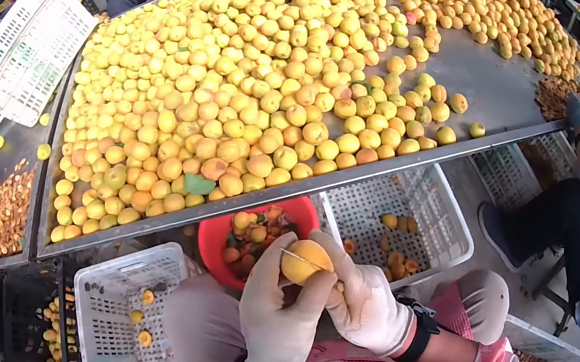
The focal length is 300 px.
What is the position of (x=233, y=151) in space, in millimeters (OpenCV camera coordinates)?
(-108, -59, 581)

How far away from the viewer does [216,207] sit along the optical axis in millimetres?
542

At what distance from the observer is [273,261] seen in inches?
10.71

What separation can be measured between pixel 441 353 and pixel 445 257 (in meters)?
0.58

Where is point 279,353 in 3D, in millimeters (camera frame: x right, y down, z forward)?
(-4, 147, 231)

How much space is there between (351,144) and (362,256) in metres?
0.45

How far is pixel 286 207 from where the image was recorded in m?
0.91

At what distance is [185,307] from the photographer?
42.1 cm

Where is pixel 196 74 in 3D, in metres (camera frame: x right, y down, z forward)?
(-0.210, -0.258, 0.663)

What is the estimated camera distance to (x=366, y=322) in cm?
27.5

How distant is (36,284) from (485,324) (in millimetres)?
1297

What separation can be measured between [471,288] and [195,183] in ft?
1.91

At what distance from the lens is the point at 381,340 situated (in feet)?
0.93

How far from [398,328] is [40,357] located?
3.979 feet

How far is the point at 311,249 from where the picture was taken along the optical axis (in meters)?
0.27

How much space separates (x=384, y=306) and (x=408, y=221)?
716 mm

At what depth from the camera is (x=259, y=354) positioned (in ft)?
0.77

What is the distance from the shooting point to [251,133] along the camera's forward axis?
63.7 cm
